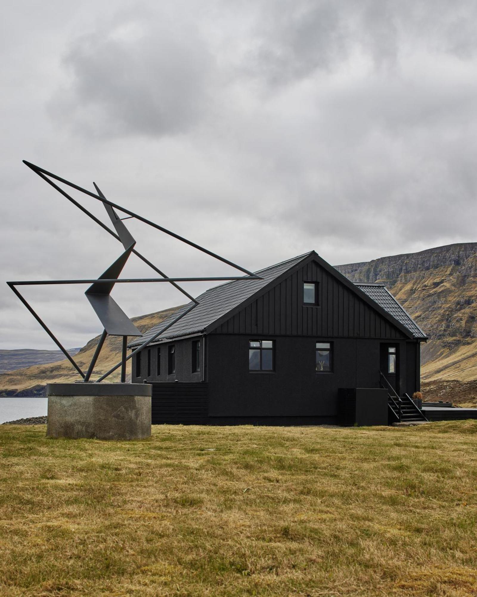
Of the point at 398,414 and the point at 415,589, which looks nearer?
the point at 415,589

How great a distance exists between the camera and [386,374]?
28375mm

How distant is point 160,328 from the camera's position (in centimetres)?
3016

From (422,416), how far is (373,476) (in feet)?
57.6

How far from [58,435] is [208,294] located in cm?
1986

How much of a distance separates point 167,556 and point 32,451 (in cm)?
652

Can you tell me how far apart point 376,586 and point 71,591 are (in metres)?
2.19

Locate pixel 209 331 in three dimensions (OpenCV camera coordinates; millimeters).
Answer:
(-1051, 1179, 23781)

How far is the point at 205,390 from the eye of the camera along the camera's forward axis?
23.7m

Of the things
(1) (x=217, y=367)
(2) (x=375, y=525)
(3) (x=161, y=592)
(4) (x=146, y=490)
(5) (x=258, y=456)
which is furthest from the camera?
(1) (x=217, y=367)

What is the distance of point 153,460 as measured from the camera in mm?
10641

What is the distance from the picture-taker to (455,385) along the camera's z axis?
226 feet

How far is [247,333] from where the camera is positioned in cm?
2447

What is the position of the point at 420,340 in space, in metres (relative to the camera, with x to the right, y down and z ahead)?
(7.86, 1.82, 28.70)

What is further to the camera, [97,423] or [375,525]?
[97,423]

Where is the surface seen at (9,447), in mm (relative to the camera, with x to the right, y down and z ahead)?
(-4039, 2627, 11695)

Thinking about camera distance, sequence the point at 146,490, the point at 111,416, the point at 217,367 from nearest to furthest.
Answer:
the point at 146,490 < the point at 111,416 < the point at 217,367

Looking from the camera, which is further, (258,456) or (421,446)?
(421,446)

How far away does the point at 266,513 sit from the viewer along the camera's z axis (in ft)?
22.9

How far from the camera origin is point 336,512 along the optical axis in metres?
7.06

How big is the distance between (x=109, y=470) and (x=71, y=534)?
348 cm

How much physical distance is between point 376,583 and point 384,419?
20.6m

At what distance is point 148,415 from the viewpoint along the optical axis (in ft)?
45.9
